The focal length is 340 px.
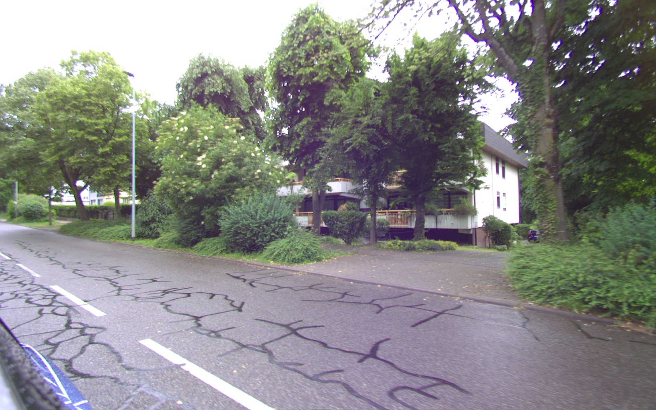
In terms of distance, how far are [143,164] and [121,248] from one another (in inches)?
423

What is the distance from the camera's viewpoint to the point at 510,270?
8.01 m

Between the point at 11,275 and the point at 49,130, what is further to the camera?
the point at 49,130

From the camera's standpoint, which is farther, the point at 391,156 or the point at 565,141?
the point at 391,156

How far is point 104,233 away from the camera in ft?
64.2

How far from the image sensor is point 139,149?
21.6 meters

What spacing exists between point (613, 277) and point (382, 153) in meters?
9.58

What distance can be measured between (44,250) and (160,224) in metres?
5.25

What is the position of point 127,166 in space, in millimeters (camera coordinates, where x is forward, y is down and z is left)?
(20364, -2184, 11688)

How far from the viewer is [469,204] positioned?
21.3 meters

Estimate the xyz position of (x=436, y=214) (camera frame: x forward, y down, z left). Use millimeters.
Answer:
(22423, 677, -7464)

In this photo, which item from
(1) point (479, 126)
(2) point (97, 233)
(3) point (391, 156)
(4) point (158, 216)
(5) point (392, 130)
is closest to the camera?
(5) point (392, 130)

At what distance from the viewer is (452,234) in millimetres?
24963

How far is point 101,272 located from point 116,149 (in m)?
14.6

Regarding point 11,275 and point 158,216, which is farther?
point 158,216

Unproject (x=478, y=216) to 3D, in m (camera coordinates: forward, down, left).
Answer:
(22.74, 0.80, -10.38)

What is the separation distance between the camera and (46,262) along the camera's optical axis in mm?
10231

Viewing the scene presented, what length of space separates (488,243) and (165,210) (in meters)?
19.6

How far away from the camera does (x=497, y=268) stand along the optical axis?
948cm

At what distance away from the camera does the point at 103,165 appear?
2364cm

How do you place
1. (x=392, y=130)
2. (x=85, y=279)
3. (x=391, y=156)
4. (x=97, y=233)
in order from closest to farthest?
1. (x=85, y=279)
2. (x=392, y=130)
3. (x=391, y=156)
4. (x=97, y=233)

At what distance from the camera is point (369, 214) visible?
14725 millimetres

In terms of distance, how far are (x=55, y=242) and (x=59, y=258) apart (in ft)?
29.4
